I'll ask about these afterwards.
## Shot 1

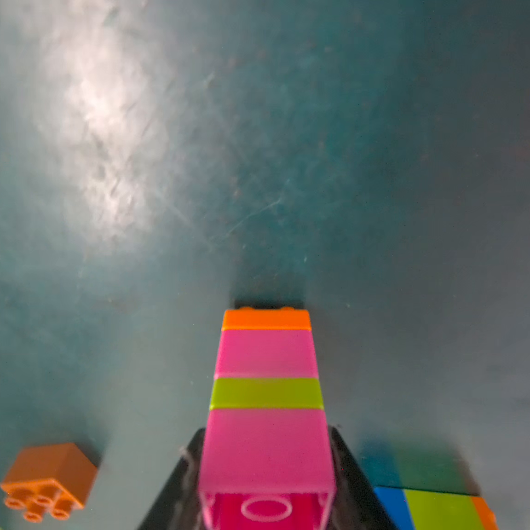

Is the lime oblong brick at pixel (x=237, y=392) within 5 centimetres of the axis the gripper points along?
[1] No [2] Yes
2
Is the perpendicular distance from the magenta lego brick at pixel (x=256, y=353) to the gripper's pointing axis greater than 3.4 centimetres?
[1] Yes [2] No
2
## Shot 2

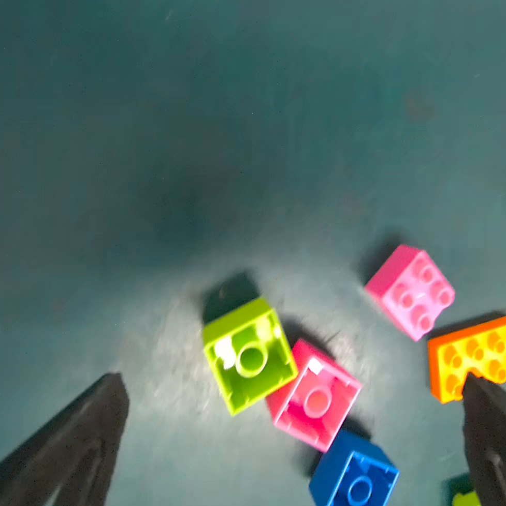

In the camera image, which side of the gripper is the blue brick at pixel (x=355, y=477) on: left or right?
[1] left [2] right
2
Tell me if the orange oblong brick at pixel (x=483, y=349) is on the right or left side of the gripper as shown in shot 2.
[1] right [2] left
1
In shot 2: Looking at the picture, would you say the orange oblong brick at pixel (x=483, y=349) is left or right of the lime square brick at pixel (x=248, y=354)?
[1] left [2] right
2
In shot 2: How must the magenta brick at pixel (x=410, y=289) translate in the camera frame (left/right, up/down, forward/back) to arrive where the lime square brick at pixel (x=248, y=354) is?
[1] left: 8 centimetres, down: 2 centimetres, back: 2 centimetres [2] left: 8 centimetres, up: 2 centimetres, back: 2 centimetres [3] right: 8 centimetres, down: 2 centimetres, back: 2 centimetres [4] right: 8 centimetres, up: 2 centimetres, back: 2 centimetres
1
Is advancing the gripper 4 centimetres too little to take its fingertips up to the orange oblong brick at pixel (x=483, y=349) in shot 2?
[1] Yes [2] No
1
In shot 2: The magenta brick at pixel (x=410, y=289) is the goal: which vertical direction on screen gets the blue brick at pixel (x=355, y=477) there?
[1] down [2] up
2
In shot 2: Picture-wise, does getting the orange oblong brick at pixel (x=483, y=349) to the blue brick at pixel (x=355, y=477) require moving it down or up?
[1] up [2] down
2
